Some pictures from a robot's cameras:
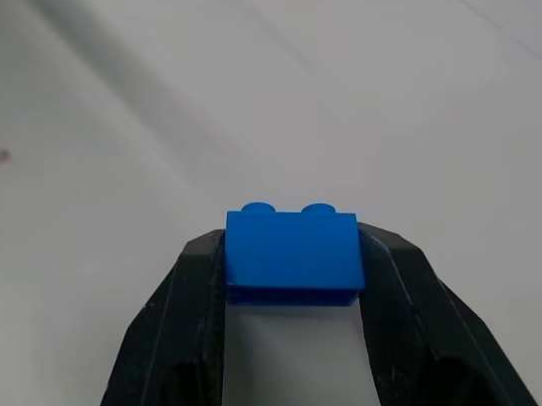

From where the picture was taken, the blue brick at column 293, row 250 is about 9 centimeters away.
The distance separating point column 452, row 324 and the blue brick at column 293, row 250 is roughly 3 centimeters.
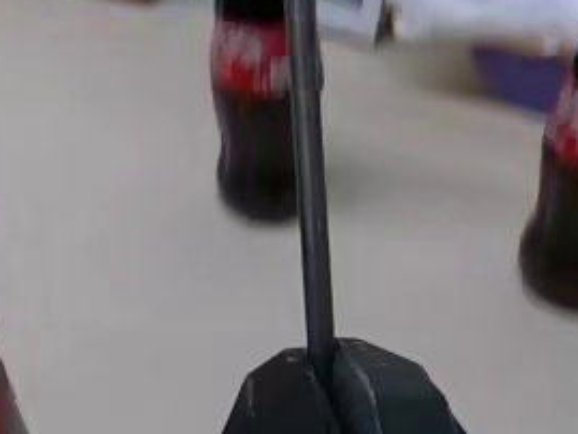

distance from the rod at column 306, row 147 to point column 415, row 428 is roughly 4 centimeters
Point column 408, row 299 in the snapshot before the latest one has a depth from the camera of 7 centimeters.
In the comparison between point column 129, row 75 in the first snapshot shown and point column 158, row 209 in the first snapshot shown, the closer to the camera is point column 158, row 209 in the first snapshot shown.
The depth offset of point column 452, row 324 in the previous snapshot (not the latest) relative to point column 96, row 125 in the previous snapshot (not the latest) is -7 centimeters.
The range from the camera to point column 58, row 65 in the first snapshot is 14 centimeters.
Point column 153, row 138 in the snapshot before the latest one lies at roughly 13 centimeters from the camera.
